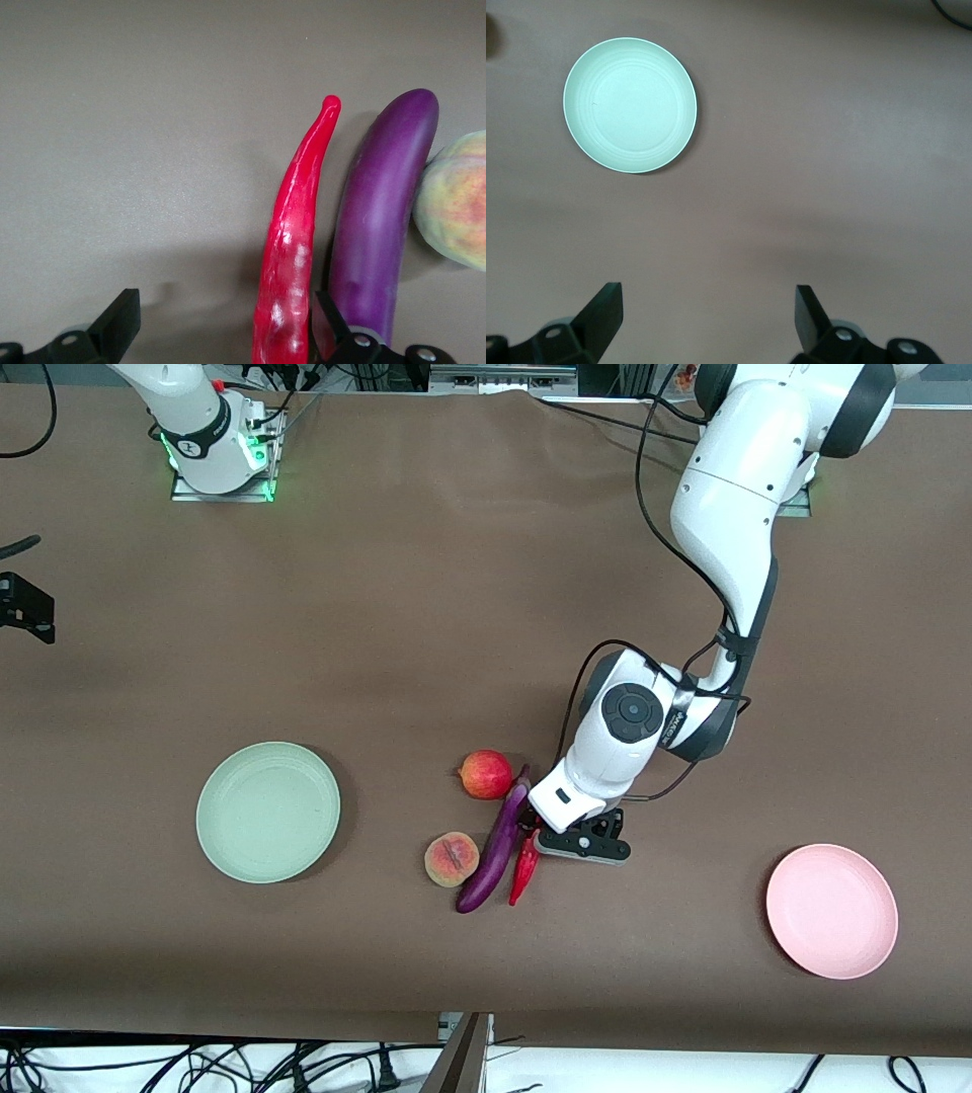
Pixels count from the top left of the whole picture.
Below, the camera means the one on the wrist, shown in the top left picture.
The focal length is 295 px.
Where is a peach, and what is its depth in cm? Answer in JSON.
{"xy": [456, 200], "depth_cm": 14.8}
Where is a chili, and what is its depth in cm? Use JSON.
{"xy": [300, 229], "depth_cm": 16.6}
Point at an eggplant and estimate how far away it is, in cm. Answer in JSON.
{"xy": [380, 213], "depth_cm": 16.1}
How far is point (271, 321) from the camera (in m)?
0.161
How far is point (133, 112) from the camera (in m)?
0.191
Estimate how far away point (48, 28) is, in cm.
19.3
